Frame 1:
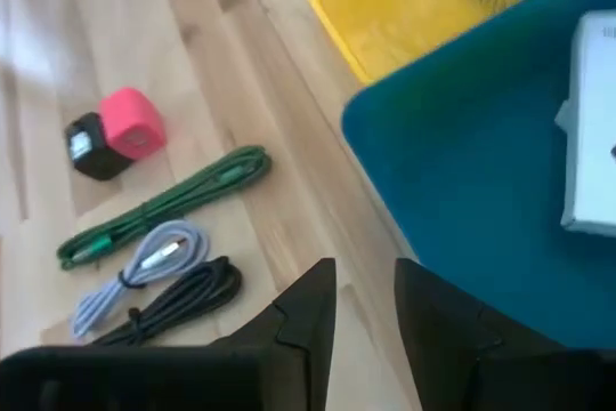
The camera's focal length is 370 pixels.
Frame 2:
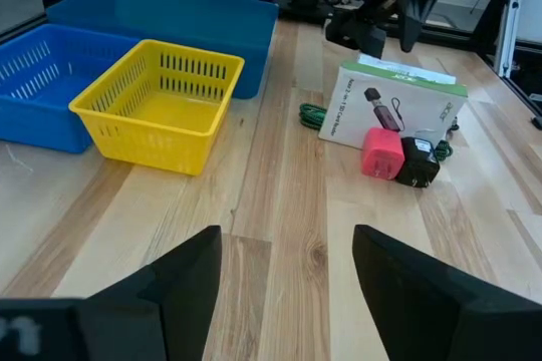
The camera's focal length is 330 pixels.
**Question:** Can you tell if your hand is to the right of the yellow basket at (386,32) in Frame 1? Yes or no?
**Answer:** No.

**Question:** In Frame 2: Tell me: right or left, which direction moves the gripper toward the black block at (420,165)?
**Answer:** Right.

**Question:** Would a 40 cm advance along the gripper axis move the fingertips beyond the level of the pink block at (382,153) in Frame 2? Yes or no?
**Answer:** Yes.

